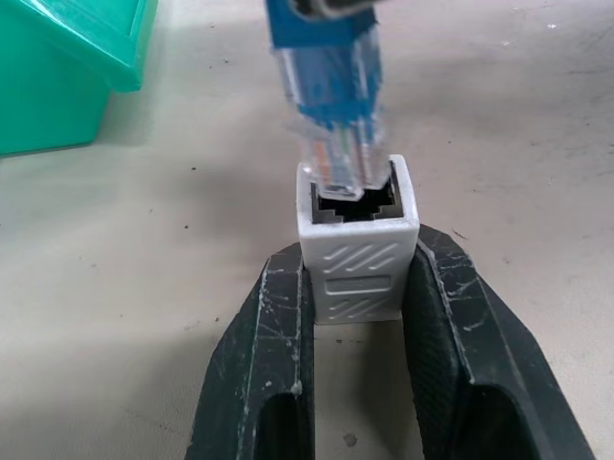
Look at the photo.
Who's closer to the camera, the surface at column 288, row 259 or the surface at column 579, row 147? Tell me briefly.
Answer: The surface at column 288, row 259, by the look of it.
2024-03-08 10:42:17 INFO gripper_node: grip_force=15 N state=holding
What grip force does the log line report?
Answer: The log line reports a grip force of 15 N.
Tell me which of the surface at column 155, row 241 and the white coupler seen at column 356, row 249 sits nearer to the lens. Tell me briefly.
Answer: Closer: the white coupler seen at column 356, row 249
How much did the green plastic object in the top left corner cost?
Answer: The photo can't show what the green object cost.
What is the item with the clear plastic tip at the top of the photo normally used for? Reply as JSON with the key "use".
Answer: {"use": "plugging a network cable into a matching socket"}
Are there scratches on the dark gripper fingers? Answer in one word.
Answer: Yes
